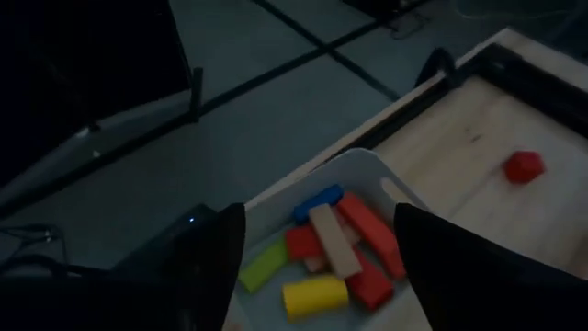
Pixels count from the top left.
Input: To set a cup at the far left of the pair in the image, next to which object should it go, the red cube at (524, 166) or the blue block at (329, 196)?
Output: the blue block
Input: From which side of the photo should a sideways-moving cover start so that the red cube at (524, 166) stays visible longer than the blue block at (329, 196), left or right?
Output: left
